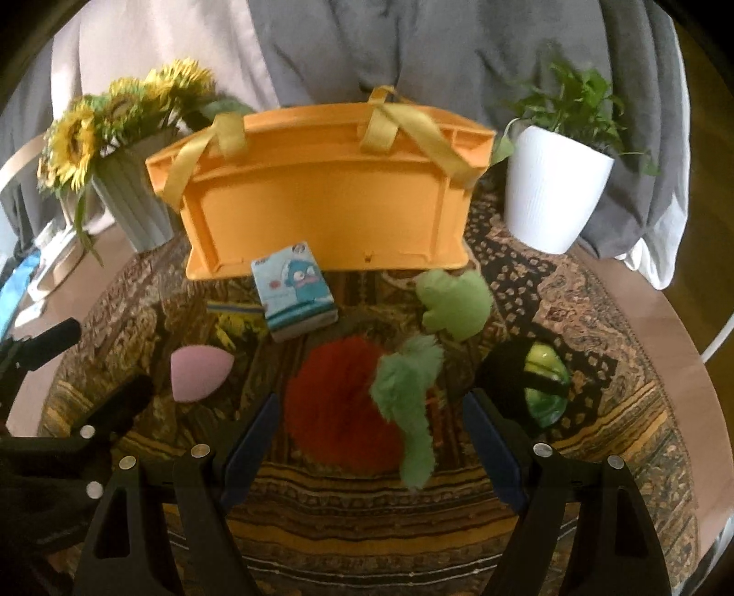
direct distance the patterned rug at 597,294–the orange crate at 321,184: 32.4 cm
direct distance the spot at 453,368–the spot at 396,418: 9.7 cm
direct distance the spot at 310,338–the spot at 514,517: 19.1 cm
direct distance the spot at 364,295–the spot at 164,430: 19.8 cm
measured depth of the spot at 310,338: 21.3 cm
distance to the patterned rug at 597,294 minus distance to the spot at 514,517: 13.9 cm
camera range to the orange crate at 321,184: 20.2 cm
camera-to-spot at 364,295 distance: 24.6 cm
